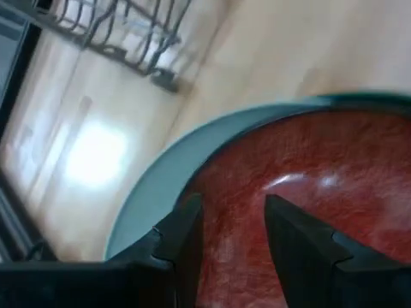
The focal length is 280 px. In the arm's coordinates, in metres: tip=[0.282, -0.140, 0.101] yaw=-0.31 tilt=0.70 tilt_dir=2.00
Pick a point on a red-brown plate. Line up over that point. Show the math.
Red-brown plate: pixel (361, 188)
Where the gripper would land: (298, 202)
Gap right in the picture ≈ 0.043 m
Gap up in the picture ≈ 0.009 m
Picture right, in the arm's axes = (cos(yaw), sin(yaw)) = (cos(-0.31), sin(-0.31)) = (0.952, -0.305)
Picture up, in the arm's axes = (-sin(yaw), cos(yaw)) = (0.305, 0.952)
Move = gap right × picture right + gap up × picture up = 0.043 × (0.952, -0.305) + 0.009 × (0.305, 0.952) = (0.044, -0.005) m
Target = tip + move = (0.282, -0.140) + (0.044, -0.005) = (0.326, -0.145) m
Length of the move = √(0.044² + (-0.005)²) = 0.044 m
Lined up to begin with (within 0.02 m)? 0.044 ≥ 0.02, so no
